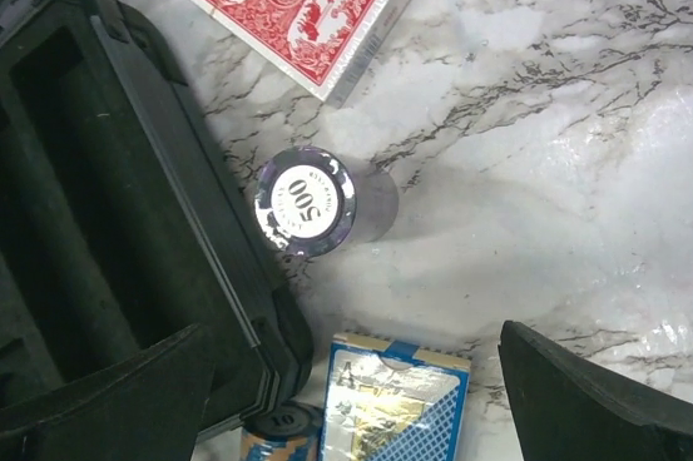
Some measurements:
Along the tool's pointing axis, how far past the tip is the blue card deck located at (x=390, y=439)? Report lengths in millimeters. 8 millimeters
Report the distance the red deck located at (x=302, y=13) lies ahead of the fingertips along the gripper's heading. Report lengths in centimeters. 14.5 centimeters
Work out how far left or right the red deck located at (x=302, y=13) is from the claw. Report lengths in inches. left 1.0 inches
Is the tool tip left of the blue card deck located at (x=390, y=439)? yep
